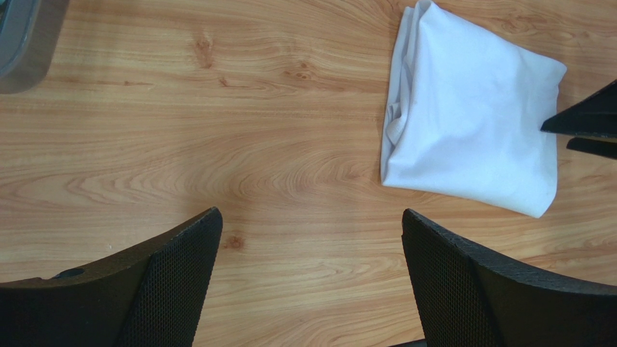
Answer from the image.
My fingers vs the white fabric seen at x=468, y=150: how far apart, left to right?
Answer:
16.1 centimetres right
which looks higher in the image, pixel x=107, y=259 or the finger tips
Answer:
the finger tips
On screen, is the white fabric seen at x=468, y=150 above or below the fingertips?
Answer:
above
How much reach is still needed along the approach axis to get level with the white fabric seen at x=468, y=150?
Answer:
14.9 centimetres
